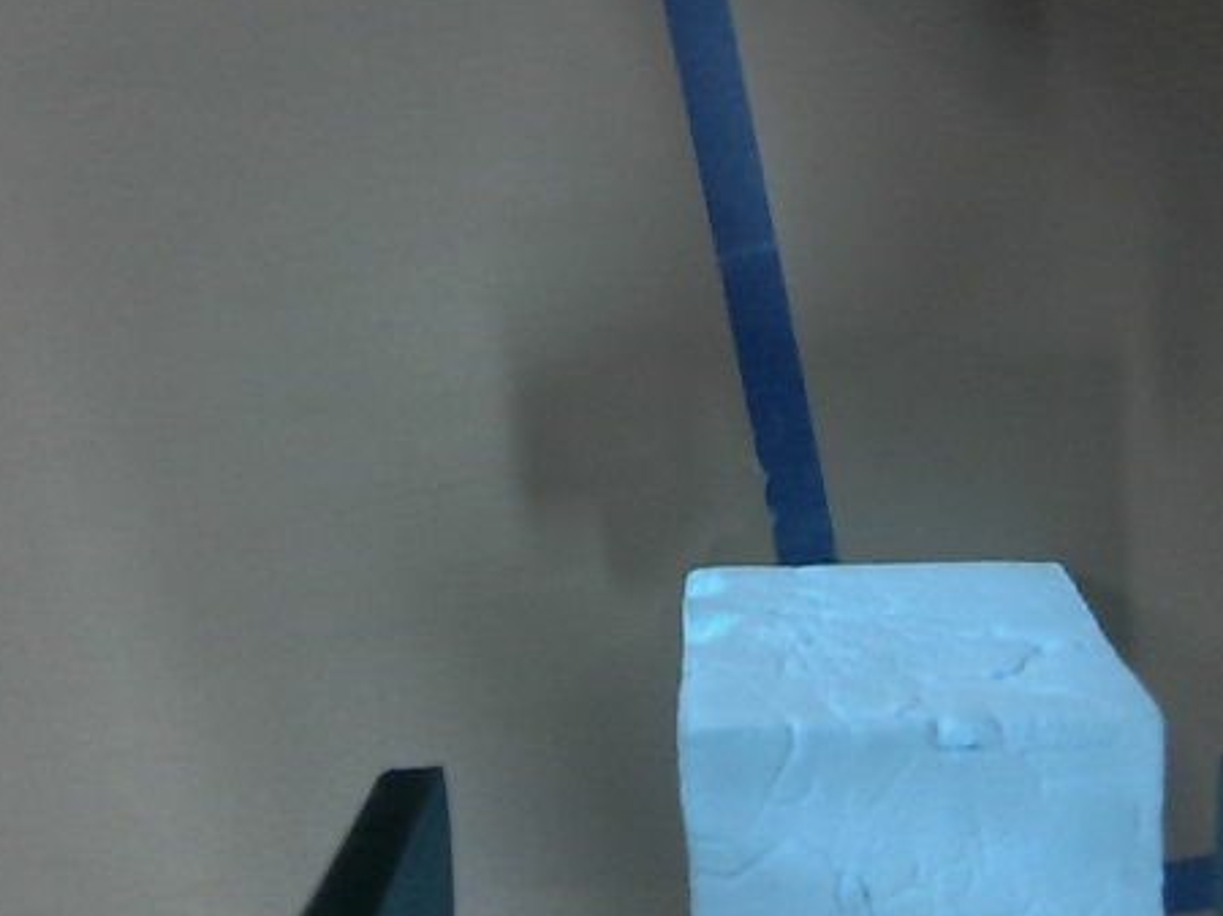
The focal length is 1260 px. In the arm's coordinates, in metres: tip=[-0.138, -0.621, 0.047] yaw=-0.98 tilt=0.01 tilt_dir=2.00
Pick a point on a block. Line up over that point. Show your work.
Block: at (911, 765)
Going straight down, the gripper lands at: (825, 788)
Offset right in the picture ≈ 0.009 m
Offset up in the picture ≈ 0.007 m
Picture right, in the arm's axes = (cos(yaw), sin(yaw)) = (cos(-0.98), sin(-0.98)) = (0.557, -0.830)
Picture up, in the arm's axes = (-sin(yaw), cos(yaw)) = (0.830, 0.557)
Move = offset right × picture right + offset up × picture up = 0.009 × (0.557, -0.830) + 0.007 × (0.830, 0.557) = (0.011, -0.004) m
Goal = tip + move = (-0.138, -0.621) + (0.011, -0.004) = (-0.127, -0.625) m
Distance to move = √(0.011² + (-0.004)²) = 0.012 m
Lined up already (within 0.02 m)? 0.012 < 0.02, so yes
